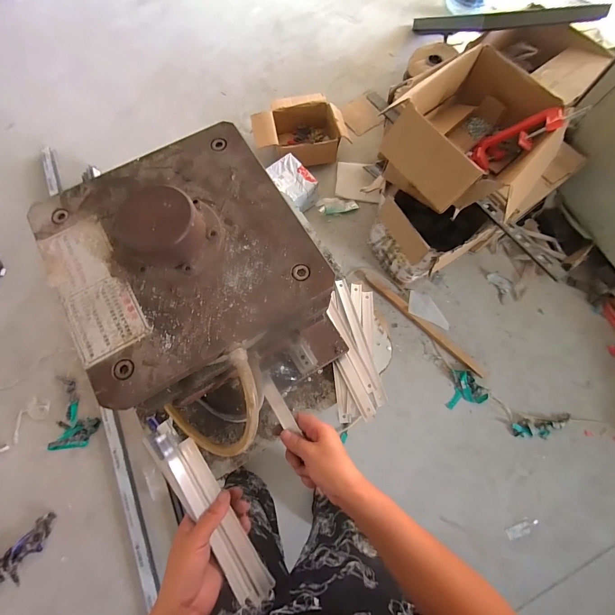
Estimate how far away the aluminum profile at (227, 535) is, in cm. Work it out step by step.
Opposite edges: (159, 429), (262, 601)
True span ≈ 25.7 cm
Span in the image = √((262 - 159)² + (601 - 429)²) = 200 px
Focal length ≈ 320 px
Distance from the camera = focal length × true span / span in the image = 320 × 25.7 / 200 = 41.1 cm
